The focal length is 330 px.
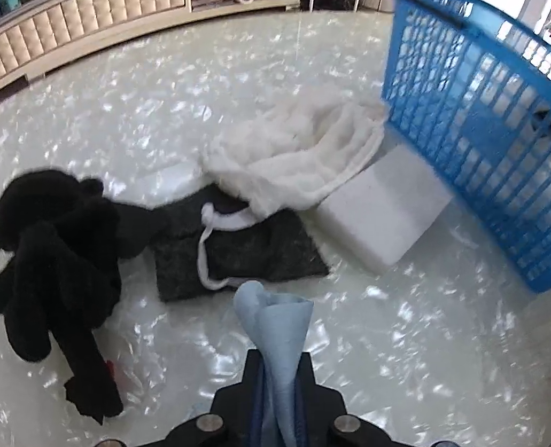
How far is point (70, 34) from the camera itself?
1046 millimetres

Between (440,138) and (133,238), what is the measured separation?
0.235 meters

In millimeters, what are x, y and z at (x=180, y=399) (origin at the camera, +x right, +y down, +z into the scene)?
(-51, 91, 149)

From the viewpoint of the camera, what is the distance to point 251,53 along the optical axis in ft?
1.144

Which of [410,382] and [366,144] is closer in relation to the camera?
[410,382]

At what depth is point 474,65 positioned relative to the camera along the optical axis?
0.171m

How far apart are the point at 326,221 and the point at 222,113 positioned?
0.146 meters

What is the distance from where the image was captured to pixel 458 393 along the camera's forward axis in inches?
6.09

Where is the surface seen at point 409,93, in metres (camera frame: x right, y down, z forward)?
(0.111, -0.113, 0.246)

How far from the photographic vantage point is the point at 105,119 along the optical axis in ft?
0.904

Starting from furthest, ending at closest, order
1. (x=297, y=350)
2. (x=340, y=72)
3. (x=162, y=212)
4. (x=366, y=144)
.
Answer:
(x=340, y=72), (x=366, y=144), (x=162, y=212), (x=297, y=350)

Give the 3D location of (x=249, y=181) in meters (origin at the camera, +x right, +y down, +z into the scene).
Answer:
(-0.016, -0.025, 0.196)

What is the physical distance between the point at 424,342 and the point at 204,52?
1.216 feet

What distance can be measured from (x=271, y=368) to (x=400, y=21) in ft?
0.827

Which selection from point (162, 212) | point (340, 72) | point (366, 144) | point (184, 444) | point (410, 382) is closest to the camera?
point (184, 444)

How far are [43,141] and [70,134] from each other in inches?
1.30

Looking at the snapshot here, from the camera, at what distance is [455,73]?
192 millimetres

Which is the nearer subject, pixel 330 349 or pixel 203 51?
pixel 330 349

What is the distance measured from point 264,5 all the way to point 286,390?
179.0 cm

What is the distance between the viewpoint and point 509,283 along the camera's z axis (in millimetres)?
198

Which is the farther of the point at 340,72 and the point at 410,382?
the point at 340,72

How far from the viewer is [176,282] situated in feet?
0.570

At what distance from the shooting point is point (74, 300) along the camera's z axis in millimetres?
134
